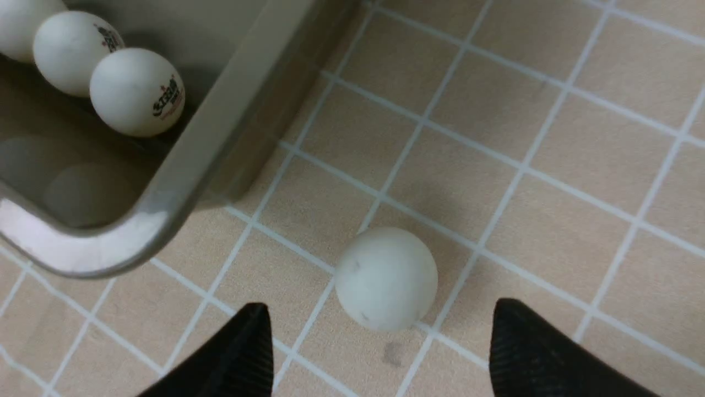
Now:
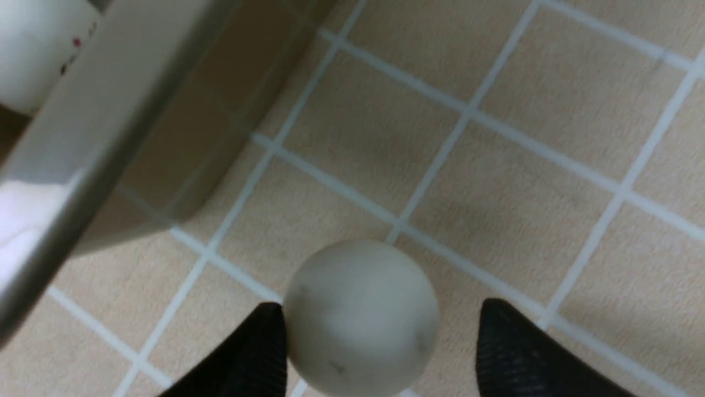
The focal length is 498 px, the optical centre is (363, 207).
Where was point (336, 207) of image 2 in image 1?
[338, 187]
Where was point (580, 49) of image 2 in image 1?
[493, 77]
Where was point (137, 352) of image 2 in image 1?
[206, 290]
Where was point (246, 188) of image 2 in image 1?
[277, 177]
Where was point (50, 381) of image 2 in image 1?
[144, 315]
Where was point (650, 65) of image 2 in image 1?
[538, 85]
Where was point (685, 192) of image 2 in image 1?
[562, 165]
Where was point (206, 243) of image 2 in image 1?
[250, 215]
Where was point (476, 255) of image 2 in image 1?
[430, 213]
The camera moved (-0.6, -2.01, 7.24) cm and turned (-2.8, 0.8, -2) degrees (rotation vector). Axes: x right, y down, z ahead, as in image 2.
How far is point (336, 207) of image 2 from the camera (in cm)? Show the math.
Match in image 1: (338, 187)
Lens distortion: small
Without the rotation = (338, 187) rotated by (2.8, -0.8, 2) degrees = (332, 162)
Disparity in y = 162 - 207 = -45 px
Pixels from centre = 162 - 207 = -45 px
Depth = (focal length × move down - pixels from centre × move ahead) / disparity = (498 × (-2.01) - (-45) × 7.24) / (-45) = (-1000.98 - (-325.8)) / (-45) = -675.18 / (-45) = 15.0 cm
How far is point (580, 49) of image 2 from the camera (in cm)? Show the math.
Match in image 1: (493, 77)
Lens distortion: small
Without the rotation = (493, 77) rotated by (2.8, -0.8, 2) degrees = (492, 56)
Disparity in x = 492 - 580 = -88 px
Pixels from centre = 492 - 363 = 129 px
Depth = (focal length × move right - pixels from centre × move ahead) / disparity = (498 × (-0.6) - 129 × 7.24) / (-88) = (-298.8 - 933.96) / (-88) = -1232.76 / (-88) = 14.0 cm
